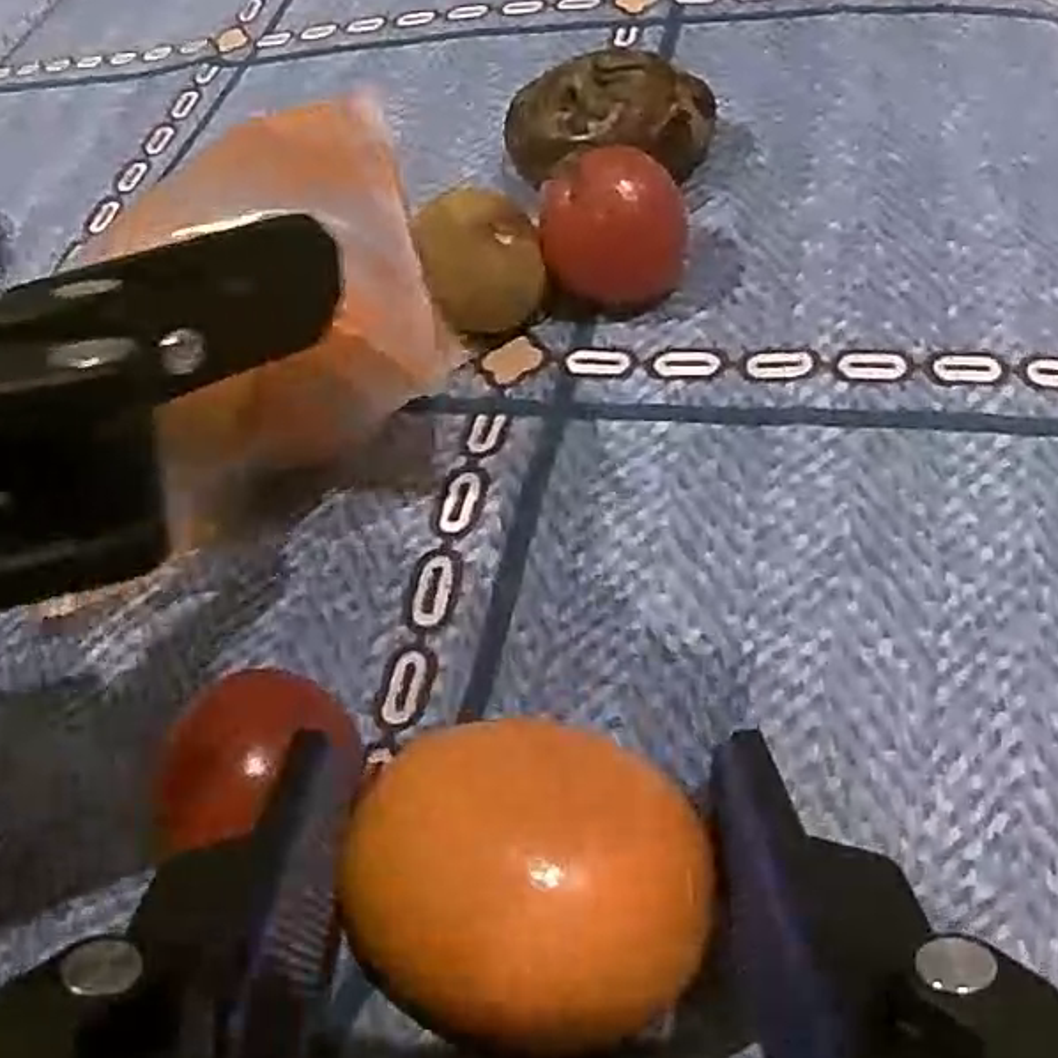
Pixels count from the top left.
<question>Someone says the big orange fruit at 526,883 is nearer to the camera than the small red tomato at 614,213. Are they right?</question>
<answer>yes</answer>
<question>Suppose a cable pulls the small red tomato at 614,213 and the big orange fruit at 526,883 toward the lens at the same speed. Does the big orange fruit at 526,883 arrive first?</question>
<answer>yes</answer>
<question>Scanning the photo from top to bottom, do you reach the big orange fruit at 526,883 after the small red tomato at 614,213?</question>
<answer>yes</answer>
